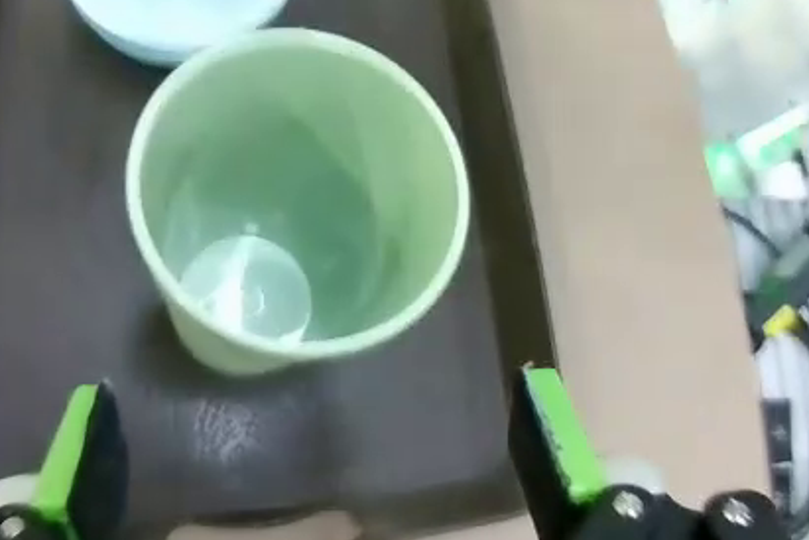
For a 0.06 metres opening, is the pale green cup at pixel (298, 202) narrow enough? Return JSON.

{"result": false}

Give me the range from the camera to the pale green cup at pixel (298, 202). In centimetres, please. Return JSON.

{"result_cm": 30}

